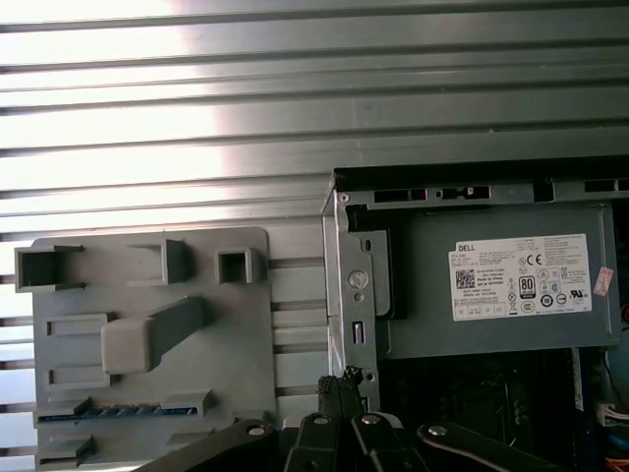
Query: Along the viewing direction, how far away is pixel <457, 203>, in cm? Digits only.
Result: 20.1
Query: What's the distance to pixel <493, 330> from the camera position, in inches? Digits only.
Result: 8.3
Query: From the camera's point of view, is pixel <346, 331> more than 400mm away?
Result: no
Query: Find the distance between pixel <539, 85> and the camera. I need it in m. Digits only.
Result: 0.376
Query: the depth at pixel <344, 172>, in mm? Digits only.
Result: 196
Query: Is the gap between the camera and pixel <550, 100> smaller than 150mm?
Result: no
